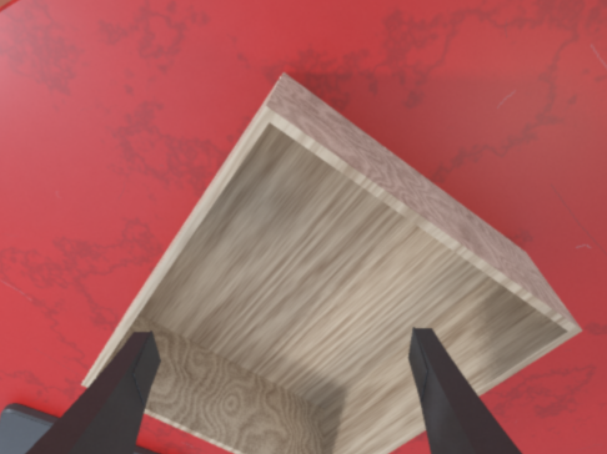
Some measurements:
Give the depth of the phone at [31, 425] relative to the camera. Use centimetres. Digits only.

31.5

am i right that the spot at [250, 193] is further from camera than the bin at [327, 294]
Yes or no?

no

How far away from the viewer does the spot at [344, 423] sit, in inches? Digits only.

10.3

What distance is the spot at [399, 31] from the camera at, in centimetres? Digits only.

16.5

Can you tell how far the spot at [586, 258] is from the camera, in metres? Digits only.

0.217

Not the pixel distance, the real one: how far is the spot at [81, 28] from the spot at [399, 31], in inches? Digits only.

5.3

